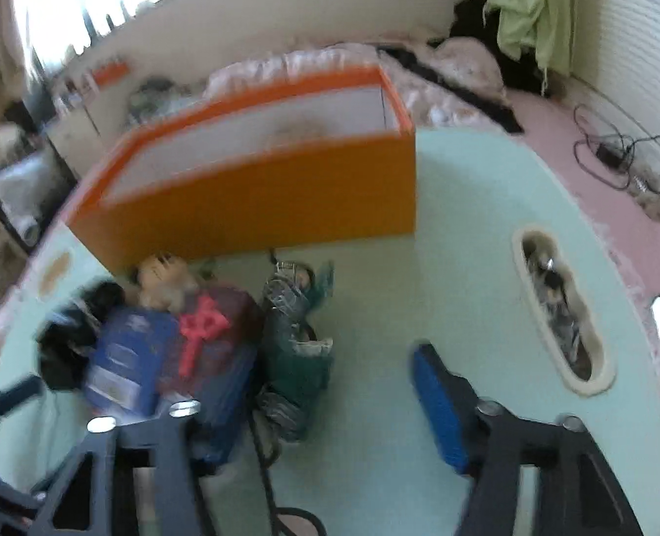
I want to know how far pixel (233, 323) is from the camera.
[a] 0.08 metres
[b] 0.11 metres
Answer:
[b]
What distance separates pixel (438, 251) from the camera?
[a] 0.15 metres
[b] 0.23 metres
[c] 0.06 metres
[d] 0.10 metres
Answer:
[a]
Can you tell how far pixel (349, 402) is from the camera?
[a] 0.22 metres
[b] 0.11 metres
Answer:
[b]
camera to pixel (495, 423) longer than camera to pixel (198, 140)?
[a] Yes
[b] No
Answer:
[b]
